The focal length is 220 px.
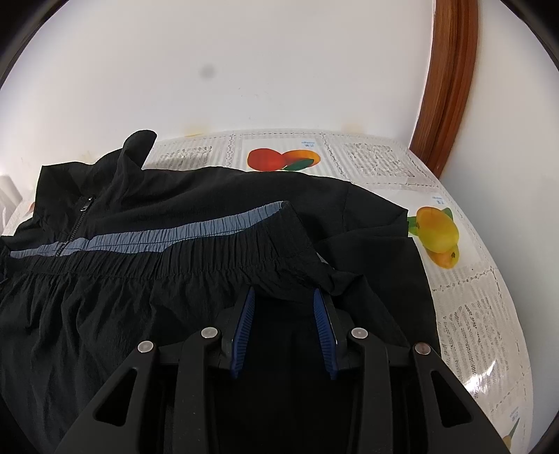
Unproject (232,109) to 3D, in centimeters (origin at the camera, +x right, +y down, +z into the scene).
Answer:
(-7.0, -17.3, 25.5)

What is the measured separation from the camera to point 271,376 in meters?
0.09

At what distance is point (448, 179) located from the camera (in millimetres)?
309

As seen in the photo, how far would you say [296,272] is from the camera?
126 mm

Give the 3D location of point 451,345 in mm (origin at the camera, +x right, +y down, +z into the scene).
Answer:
(115, 74, 100)

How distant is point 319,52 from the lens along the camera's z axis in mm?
195

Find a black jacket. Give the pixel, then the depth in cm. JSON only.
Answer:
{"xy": [174, 279], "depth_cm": 12.6}

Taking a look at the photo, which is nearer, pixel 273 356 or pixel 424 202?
pixel 273 356

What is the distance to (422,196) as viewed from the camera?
0.20m

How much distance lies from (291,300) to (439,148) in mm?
398

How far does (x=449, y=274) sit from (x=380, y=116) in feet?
0.84

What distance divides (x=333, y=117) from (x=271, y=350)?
0.30 m

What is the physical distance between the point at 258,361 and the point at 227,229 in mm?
91

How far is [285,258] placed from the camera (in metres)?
0.13

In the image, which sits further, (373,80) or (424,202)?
(373,80)

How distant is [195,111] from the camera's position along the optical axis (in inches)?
9.72

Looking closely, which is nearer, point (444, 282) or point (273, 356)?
point (273, 356)

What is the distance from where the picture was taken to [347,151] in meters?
0.25
